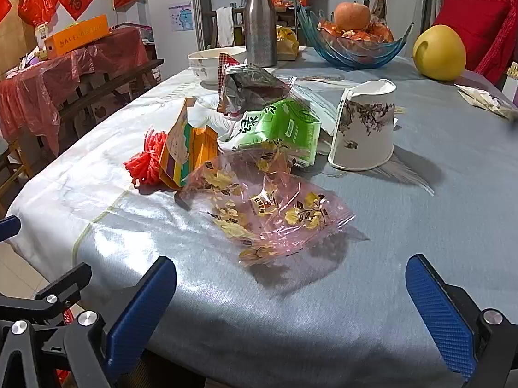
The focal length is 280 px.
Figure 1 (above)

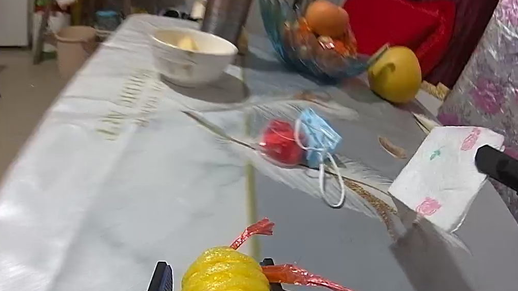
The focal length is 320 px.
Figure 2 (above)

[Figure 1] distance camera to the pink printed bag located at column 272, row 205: 22 centimetres
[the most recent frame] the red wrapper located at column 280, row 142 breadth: 4 centimetres
